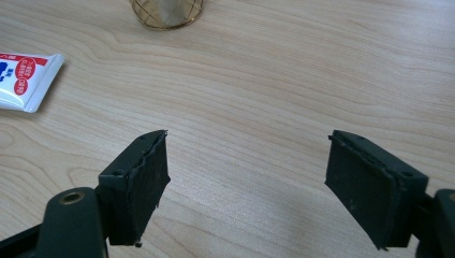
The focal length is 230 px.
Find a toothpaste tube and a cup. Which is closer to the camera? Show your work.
Toothpaste tube: pixel (29, 71), depth ~ 17.9 cm
Cup: pixel (164, 14), depth ~ 21.1 cm
Depths: 17.9 < 21.1
Closer: toothpaste tube
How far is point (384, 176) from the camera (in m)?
0.066
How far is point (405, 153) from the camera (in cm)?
14.3
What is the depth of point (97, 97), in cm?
18.2
